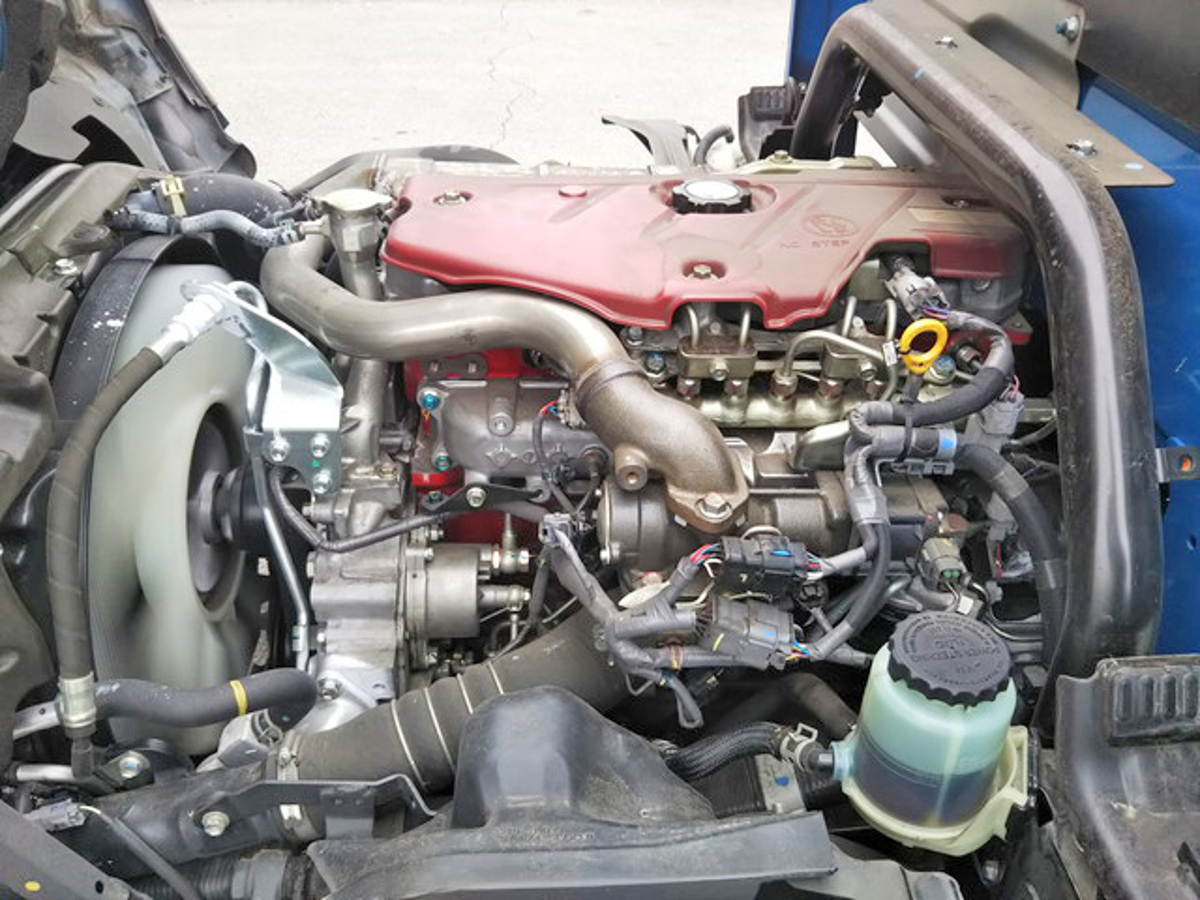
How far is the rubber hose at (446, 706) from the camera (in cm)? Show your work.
Edge pixels: (300, 777), (596, 645)
Actual size ~ 23.6 cm
Size in the image = sqrt((596 - 300)**2 + (777 - 645)**2) = 324 px
Focal length ~ 1040 px
Distance = focal length * actual size / size in the image = 1040 * 23.6 / 324 = 75.8 cm
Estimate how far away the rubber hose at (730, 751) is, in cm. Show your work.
Edge pixels: (667, 765), (787, 733)
Actual size ~ 8.5 cm
Size in the image = sqrt((787 - 667)**2 + (765 - 733)**2) = 124 px
Distance = focal length * actual size / size in the image = 1040 * 8.5 / 124 = 71.3 cm
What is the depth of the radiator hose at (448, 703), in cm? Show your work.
Edge pixels: (298, 777), (596, 644)
Actual size ~ 23.7 cm
Size in the image = sqrt((596 - 298)**2 + (777 - 644)**2) = 326 px
Distance = focal length * actual size / size in the image = 1040 * 23.7 / 326 = 75.6 cm
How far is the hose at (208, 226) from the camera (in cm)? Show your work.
Edge pixels: (115, 212), (303, 237)
Actual size ~ 16.8 cm
Size in the image = sqrt((303 - 115)**2 + (237 - 212)**2) = 190 px
Distance = focal length * actual size / size in the image = 1040 * 16.8 / 190 = 92.0 cm
